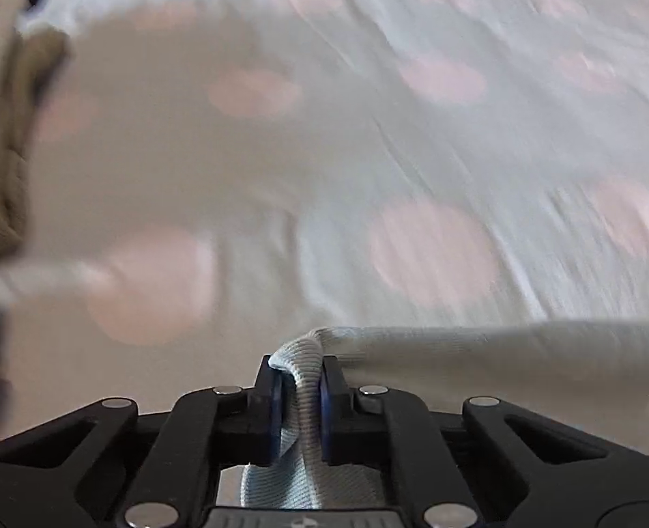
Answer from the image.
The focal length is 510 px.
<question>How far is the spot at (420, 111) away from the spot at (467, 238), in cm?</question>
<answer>12.4 cm.</answer>
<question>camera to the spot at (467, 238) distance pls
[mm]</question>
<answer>281 mm.</answer>
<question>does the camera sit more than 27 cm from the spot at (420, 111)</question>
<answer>Yep.</answer>
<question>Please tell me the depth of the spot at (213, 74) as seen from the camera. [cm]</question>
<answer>38.6 cm.</answer>
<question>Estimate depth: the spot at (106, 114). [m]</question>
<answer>0.350 m.</answer>
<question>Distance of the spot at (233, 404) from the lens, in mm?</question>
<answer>99 mm.</answer>
